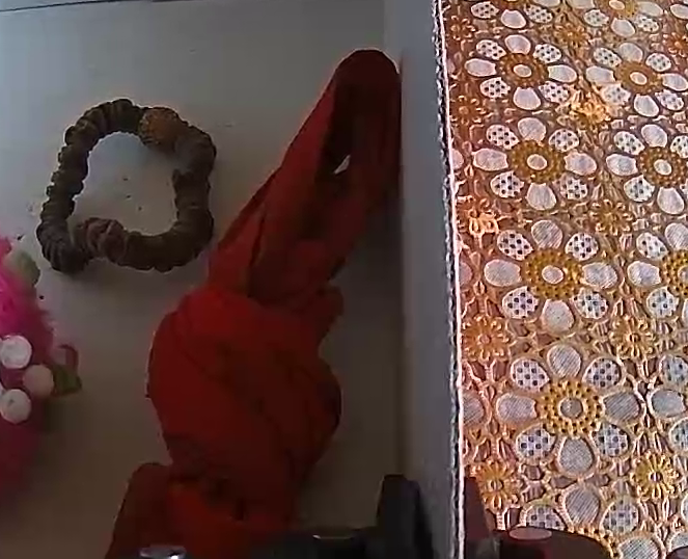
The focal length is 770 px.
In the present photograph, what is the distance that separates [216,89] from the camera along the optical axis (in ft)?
0.883

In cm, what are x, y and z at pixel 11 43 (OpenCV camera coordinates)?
(-13.8, -9.6, 28.7)

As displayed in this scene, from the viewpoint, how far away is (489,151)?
281mm

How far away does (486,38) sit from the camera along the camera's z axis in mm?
313

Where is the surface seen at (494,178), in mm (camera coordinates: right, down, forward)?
(54, -37, 274)

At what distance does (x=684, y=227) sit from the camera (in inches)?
10.31

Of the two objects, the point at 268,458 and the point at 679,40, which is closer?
the point at 268,458

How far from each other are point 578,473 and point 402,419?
5.8cm

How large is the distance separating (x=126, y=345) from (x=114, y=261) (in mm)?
25

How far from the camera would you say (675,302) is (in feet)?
0.808

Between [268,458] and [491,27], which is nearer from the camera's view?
[268,458]

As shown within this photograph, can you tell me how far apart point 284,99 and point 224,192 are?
42mm

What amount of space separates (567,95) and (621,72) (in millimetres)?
31

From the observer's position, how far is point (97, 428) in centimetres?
21.6

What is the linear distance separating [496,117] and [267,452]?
17.0cm

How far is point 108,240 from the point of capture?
0.225 metres

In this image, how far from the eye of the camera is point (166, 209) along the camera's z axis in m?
0.248

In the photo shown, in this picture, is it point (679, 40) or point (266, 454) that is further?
point (679, 40)

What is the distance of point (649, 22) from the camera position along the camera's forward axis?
0.319 metres

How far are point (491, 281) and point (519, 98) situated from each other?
3.39 inches

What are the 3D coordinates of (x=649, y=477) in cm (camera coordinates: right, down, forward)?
(9.2, 6.0, 21.6)
